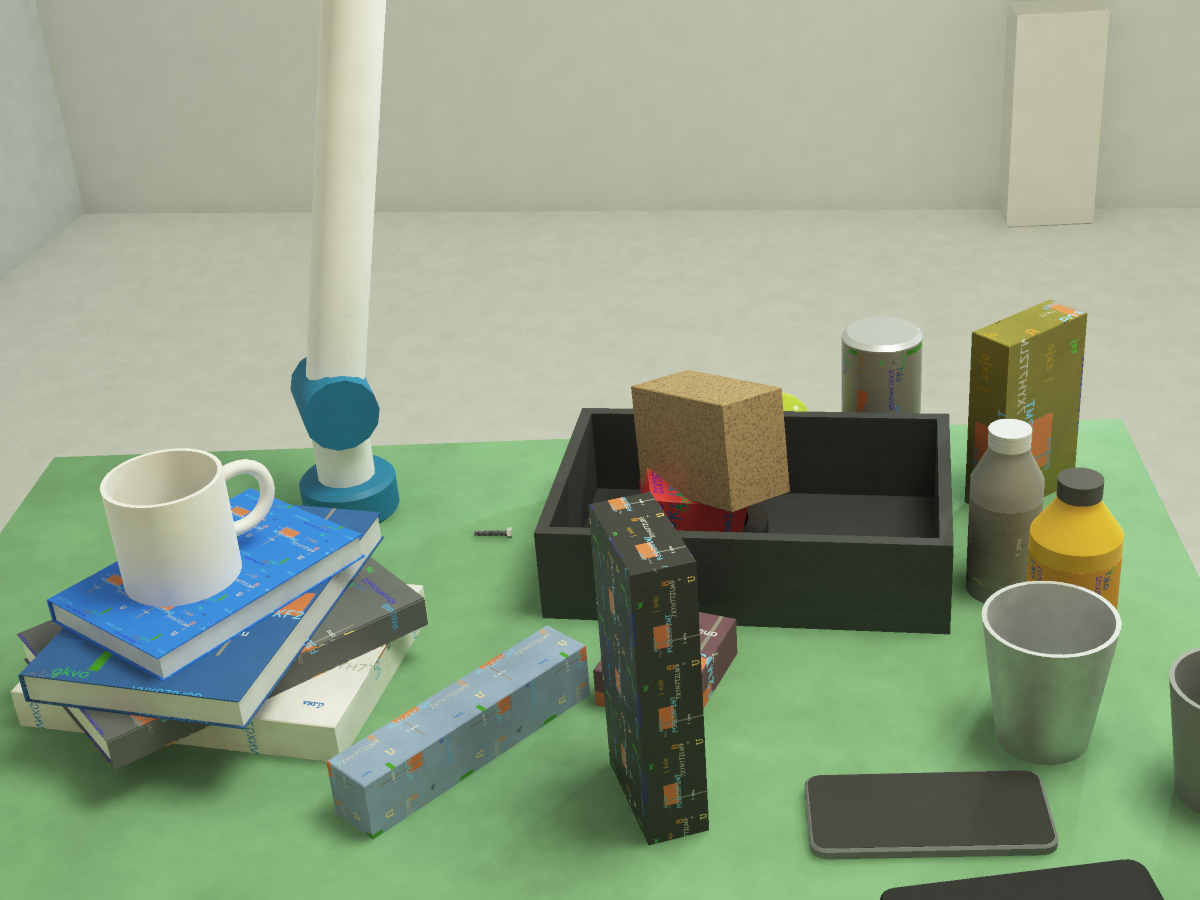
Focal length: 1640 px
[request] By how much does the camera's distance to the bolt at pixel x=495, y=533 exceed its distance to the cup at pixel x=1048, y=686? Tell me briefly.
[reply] Roughly 0.33 m.
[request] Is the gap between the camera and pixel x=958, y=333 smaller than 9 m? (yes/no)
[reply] Yes
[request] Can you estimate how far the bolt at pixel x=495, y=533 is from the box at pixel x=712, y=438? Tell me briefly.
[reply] approx 0.23 m
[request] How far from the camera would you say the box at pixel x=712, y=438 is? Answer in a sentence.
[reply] The box at pixel x=712, y=438 sits about 1.20 m away.
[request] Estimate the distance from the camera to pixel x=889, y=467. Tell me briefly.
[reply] Somewhere near 1.34 m.
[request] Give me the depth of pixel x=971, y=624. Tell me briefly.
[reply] Roughly 1.19 m from the viewpoint.
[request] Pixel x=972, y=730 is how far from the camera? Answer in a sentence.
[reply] It's 1.08 m away.
